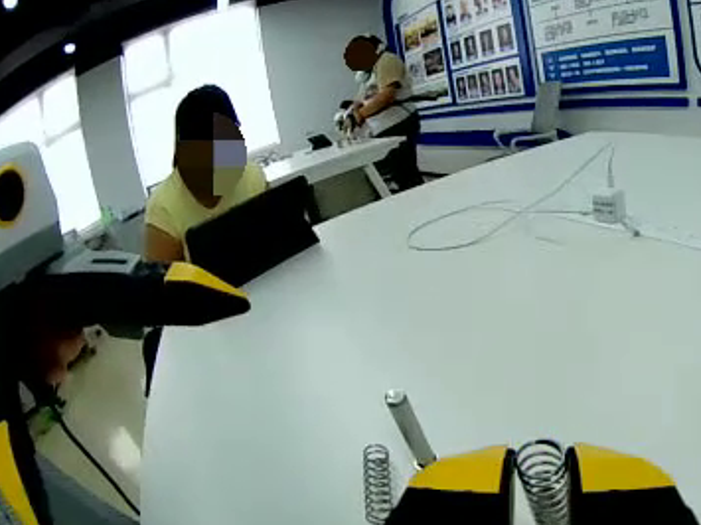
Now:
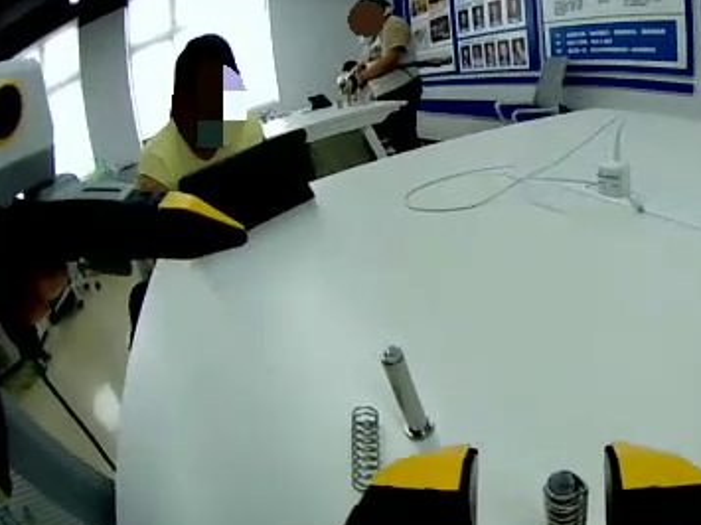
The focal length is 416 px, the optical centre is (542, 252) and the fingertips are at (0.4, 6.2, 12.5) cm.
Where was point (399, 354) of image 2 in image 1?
[403, 396]
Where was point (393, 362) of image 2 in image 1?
[398, 403]
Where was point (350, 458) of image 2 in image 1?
[363, 494]
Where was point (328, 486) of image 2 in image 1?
[343, 521]
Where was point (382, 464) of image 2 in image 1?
[393, 498]
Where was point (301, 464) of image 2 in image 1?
[316, 502]
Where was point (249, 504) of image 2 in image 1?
out of view
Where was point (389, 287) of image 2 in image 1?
[394, 329]
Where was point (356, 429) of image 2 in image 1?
[368, 466]
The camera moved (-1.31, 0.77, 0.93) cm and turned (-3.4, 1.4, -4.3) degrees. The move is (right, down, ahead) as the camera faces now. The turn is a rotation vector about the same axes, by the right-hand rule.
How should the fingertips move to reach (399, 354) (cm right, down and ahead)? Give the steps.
In image 1: (403, 396)
Lens distortion: too large to triangulate
Estimated depth: about 18.5 cm
Right of the camera: about -6.8 cm
Down from the camera: about 4.8 cm
From the fingertips = (right, down, depth) - fingertips = (-6.8, 4.8, 18.5) - (0.4, 6.2, 12.5) = (-7.2, -1.4, 6.0) cm
Between the fingers? no
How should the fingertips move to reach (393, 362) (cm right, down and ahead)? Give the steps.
In image 1: (398, 403)
Lens distortion: too large to triangulate
Estimated depth: about 18.1 cm
Right of the camera: about -7.0 cm
Down from the camera: about 5.2 cm
From the fingertips = (right, down, depth) - fingertips = (-7.0, 5.2, 18.1) - (0.4, 6.2, 12.5) = (-7.4, -1.0, 5.6) cm
Between the fingers? no
